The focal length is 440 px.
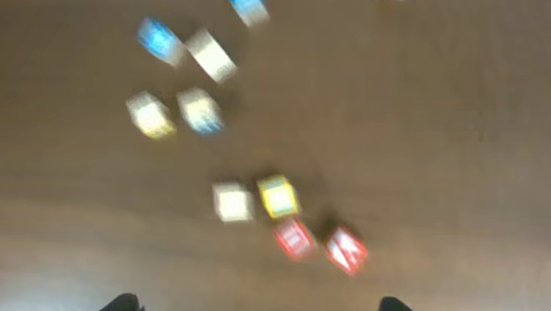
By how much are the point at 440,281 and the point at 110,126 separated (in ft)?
1.39

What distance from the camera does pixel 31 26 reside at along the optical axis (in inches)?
23.45

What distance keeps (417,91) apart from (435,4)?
0.10 m

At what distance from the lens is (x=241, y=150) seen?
509 mm

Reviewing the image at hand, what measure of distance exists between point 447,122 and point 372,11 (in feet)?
0.49

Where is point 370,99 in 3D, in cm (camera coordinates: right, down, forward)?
(10.4, -6.2, 48.9)

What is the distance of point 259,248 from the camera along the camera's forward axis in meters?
0.49

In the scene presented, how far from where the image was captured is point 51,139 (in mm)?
562

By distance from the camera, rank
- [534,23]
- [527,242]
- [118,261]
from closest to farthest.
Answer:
[527,242] → [534,23] → [118,261]

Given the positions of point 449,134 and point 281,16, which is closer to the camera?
point 449,134

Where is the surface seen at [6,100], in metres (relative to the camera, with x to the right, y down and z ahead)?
(-0.373, -0.076, 0.586)

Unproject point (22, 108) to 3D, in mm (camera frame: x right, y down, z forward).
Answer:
(-345, -64, 579)

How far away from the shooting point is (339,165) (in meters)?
0.48

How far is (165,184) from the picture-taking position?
522 mm

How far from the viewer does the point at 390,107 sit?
0.48 metres

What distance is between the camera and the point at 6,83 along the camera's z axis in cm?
59.1

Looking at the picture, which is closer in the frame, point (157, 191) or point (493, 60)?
point (493, 60)

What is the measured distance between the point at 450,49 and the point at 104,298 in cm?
48.8

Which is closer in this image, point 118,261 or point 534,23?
point 534,23

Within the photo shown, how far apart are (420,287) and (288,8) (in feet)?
1.13

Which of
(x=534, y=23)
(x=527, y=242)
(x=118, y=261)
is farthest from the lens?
(x=118, y=261)

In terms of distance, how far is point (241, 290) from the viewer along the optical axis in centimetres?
48.6

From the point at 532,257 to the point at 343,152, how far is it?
21.0cm
